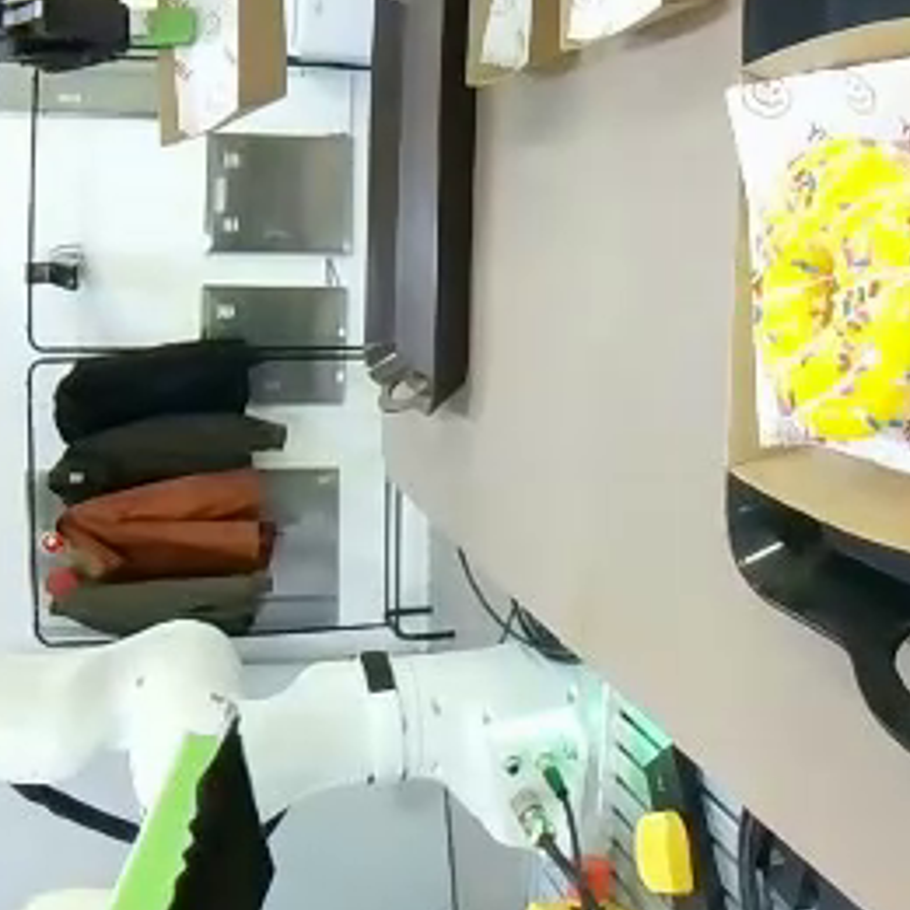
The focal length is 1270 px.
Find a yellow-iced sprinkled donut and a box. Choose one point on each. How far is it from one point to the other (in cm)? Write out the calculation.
Yellow-iced sprinkled donut: pixel (859, 239), depth ≈ 36.2 cm
Box: pixel (859, 495), depth ≈ 37.5 cm
Offset in the image plane ≈ 7.5 cm
Depth offset = 37.5 − 36.2 = 1.3 cm
Total distance = √(offset in the image plane² + depth offset²) = √(7.5² + 1.3²) = 7.6 cm
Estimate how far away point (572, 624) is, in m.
0.720
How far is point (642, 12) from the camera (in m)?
0.571
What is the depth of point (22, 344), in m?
3.939
